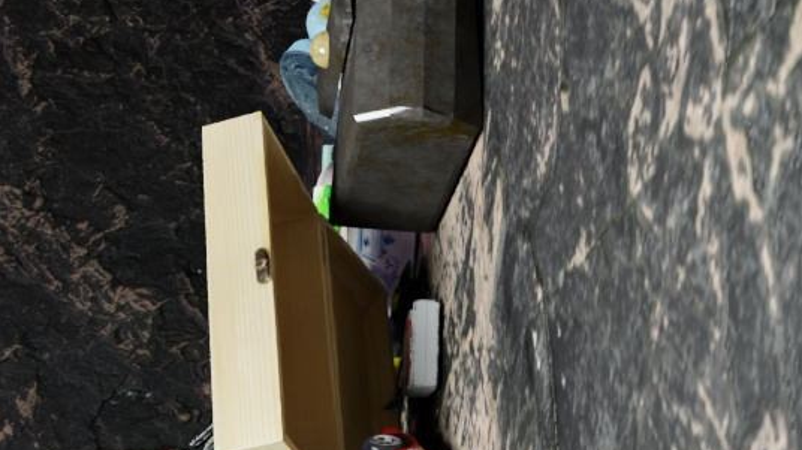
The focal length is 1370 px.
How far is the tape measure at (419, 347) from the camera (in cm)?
95.5
